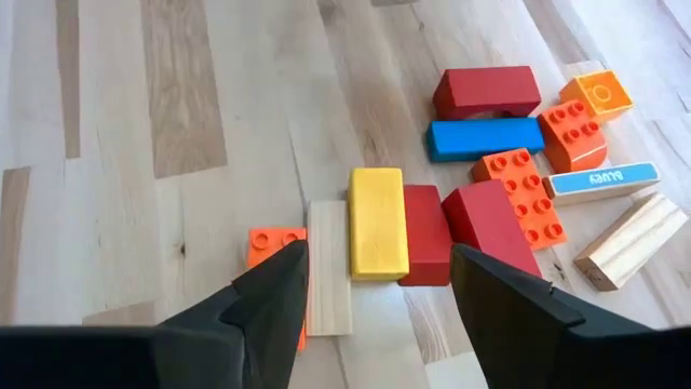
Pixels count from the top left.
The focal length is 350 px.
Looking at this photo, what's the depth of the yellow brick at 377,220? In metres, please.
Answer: I'd say 0.191m.
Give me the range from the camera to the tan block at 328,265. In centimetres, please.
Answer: Roughly 19.6cm from the viewpoint.
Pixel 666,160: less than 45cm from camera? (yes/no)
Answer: yes
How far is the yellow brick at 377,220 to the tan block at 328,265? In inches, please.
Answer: About 1.5in, straight-line.
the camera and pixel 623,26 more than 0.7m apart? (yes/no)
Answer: no
